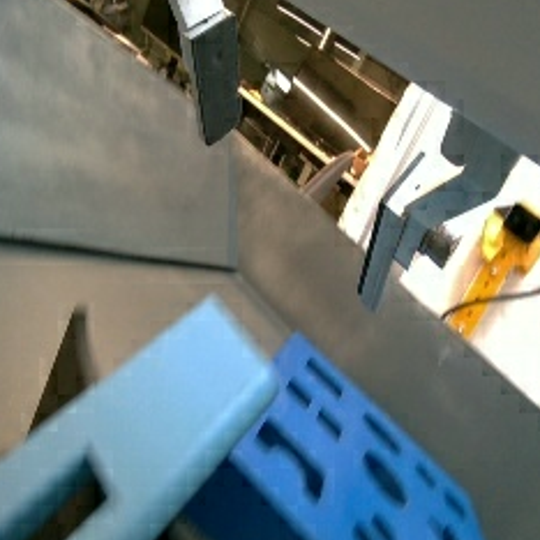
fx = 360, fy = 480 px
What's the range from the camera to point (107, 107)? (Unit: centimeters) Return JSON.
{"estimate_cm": 42.2}
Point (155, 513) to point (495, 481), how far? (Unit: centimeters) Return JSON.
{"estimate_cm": 47.9}
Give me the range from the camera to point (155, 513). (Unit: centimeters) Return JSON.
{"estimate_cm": 13.1}
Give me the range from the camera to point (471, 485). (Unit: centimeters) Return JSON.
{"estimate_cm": 46.1}
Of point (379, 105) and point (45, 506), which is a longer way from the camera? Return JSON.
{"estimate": "point (379, 105)"}
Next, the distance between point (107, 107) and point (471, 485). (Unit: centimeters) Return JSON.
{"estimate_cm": 57.6}
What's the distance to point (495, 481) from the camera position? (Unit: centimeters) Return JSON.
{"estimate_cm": 45.4}
